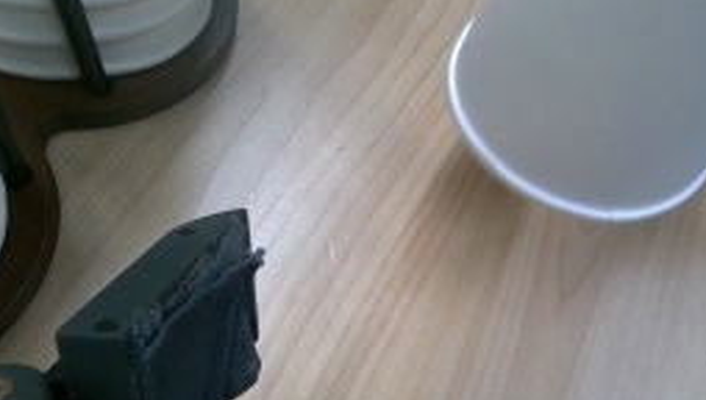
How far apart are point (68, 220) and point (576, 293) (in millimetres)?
167

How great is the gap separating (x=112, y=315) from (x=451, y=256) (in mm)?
150

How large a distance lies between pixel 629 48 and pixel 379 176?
0.317 feet

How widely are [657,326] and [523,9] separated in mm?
125

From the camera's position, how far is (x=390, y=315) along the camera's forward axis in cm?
19.1

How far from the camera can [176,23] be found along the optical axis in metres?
0.201

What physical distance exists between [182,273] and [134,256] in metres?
0.117

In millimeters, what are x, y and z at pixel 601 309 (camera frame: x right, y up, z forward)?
(90, -40, 207)

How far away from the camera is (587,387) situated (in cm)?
19.1

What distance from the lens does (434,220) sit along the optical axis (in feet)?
0.696

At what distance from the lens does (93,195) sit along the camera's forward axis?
19.4cm

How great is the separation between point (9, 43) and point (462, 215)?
14.7cm

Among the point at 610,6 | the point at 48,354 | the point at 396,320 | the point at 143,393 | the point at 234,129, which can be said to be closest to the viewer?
the point at 143,393

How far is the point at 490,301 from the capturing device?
20.0 centimetres

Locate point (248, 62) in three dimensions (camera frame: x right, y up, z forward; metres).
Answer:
(-0.037, 0.050, 0.231)

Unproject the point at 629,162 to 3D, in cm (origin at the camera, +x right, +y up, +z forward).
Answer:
(8.2, 1.1, 17.1)

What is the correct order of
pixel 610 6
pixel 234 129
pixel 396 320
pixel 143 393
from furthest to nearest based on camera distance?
pixel 234 129 > pixel 396 320 > pixel 610 6 > pixel 143 393

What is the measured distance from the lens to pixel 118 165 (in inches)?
7.90

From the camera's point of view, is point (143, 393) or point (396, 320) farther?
point (396, 320)

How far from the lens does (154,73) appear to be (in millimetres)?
206

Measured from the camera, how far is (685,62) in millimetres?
144

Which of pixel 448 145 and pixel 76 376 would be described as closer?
pixel 76 376
